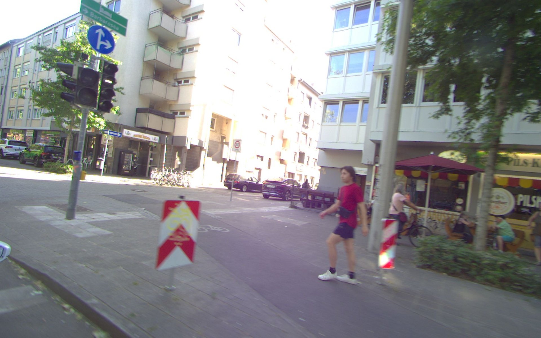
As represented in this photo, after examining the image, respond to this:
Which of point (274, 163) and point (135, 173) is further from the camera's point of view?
point (274, 163)

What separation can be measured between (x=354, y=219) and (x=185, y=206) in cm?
769

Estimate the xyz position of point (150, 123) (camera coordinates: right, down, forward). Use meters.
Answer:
(-9.91, -4.17, 22.62)

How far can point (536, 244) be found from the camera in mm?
7935

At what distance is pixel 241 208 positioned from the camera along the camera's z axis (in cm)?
1182

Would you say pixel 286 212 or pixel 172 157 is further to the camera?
pixel 172 157

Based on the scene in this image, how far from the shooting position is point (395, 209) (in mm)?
8298

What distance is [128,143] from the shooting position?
23.2 meters

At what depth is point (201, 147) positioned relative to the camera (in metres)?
24.8

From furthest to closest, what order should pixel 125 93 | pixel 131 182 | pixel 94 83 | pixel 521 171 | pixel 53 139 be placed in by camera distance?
pixel 53 139 > pixel 125 93 > pixel 131 182 > pixel 521 171 > pixel 94 83

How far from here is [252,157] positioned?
3116 cm

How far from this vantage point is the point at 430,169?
9.76 metres

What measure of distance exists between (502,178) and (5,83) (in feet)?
190

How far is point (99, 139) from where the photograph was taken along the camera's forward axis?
24.3m

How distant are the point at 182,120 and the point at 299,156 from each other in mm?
22377

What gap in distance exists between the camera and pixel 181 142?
23.4 metres

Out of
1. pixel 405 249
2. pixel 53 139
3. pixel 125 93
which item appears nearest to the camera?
pixel 405 249

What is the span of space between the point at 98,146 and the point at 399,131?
83.6 feet

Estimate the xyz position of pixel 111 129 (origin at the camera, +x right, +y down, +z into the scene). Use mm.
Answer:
(-11175, -3177, 19415)

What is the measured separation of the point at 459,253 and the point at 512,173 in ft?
21.2

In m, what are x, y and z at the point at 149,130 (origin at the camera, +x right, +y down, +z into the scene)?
(-10.83, -3.94, 24.58)

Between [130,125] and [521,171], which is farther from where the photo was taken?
[130,125]

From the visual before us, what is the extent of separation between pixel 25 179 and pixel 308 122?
35.1 metres
